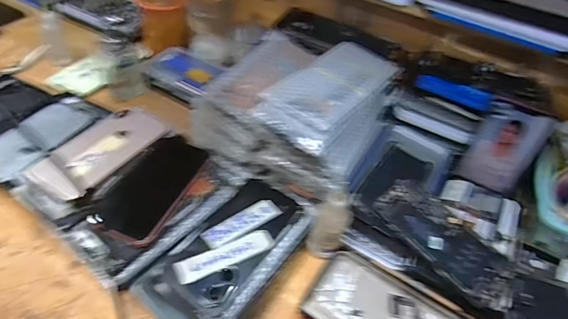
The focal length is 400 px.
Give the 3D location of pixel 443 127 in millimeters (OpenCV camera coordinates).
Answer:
(213, -43, 530)

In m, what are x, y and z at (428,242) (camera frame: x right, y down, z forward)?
(0.159, 0.092, 0.438)

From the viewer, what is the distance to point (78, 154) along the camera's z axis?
47.1 centimetres

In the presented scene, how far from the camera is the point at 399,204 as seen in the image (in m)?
0.465

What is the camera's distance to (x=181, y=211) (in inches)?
17.52

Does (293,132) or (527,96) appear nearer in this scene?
(293,132)

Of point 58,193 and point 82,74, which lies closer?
point 58,193

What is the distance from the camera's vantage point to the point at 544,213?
1.521ft

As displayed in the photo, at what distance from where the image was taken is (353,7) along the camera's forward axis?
0.600 meters

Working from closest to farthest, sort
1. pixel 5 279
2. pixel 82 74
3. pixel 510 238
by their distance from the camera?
pixel 5 279 < pixel 510 238 < pixel 82 74

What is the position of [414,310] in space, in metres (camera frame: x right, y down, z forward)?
(0.139, 0.161, 0.422)

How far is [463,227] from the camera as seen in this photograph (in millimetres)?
455

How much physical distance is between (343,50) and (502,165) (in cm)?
25.0

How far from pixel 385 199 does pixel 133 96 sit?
0.424 metres

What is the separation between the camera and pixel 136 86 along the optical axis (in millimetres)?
630

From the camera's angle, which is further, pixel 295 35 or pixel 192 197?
pixel 295 35

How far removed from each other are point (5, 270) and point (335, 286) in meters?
0.342

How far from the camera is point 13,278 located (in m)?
0.402

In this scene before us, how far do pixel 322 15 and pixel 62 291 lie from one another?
51.1 cm

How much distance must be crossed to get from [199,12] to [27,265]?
0.433m

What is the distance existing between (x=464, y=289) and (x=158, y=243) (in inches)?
12.66

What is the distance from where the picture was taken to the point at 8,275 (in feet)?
1.323

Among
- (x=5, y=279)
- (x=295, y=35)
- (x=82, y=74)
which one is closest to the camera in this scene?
(x=5, y=279)
